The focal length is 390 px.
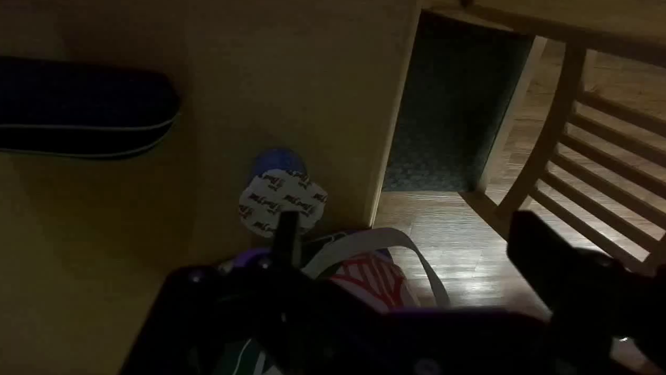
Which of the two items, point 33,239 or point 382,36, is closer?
point 382,36

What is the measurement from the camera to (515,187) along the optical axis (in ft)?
3.093

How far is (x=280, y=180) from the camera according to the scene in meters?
0.427

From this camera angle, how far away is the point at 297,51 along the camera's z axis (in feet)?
1.451

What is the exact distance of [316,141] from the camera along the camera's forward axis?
0.503m

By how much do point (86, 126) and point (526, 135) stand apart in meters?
1.166

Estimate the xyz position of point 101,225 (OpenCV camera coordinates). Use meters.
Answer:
(-0.309, 0.051, 0.517)

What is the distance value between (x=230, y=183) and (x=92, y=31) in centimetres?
22.3

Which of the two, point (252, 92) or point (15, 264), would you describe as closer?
point (252, 92)

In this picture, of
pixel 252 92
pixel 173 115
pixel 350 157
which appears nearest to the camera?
pixel 173 115

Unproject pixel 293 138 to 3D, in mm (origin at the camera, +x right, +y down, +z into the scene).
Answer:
(-50, -62, 495)

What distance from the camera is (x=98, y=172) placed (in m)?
0.480

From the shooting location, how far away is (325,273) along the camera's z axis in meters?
0.523

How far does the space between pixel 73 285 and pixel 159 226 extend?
16.4 cm

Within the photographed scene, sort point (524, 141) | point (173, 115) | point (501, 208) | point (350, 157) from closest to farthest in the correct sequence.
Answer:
point (173, 115) → point (350, 157) → point (501, 208) → point (524, 141)

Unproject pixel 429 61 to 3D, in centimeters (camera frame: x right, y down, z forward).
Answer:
(20.1, -26.4, 80.9)

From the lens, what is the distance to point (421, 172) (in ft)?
3.118

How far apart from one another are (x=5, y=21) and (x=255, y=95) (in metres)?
0.252

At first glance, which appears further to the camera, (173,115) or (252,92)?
(252,92)

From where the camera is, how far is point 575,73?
779 mm

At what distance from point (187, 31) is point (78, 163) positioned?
213 millimetres

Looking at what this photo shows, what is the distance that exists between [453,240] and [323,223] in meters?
1.112

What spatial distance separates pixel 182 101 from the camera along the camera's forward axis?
0.451 m
